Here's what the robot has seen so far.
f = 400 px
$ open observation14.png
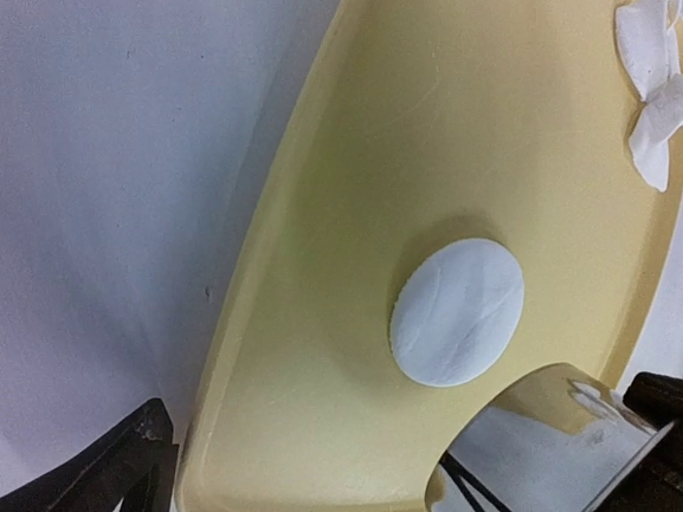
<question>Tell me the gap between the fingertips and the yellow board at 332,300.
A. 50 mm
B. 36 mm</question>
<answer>B</answer>
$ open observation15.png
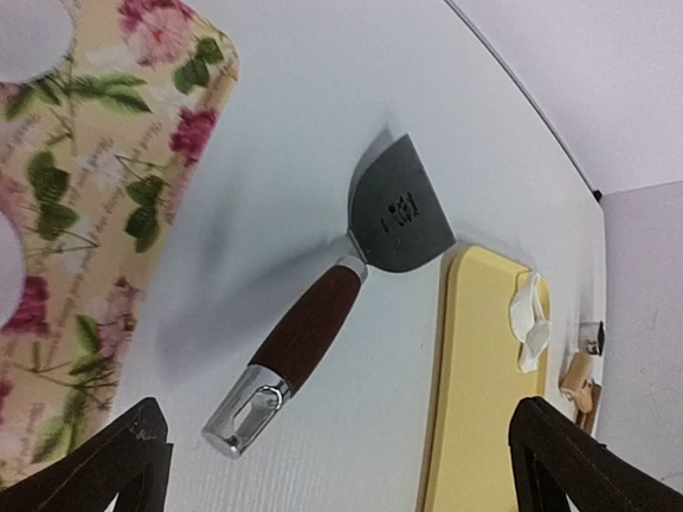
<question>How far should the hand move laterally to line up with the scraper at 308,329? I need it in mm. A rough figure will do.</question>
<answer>left: 17 mm</answer>
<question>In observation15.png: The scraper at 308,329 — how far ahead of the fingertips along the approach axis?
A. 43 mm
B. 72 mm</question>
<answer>B</answer>
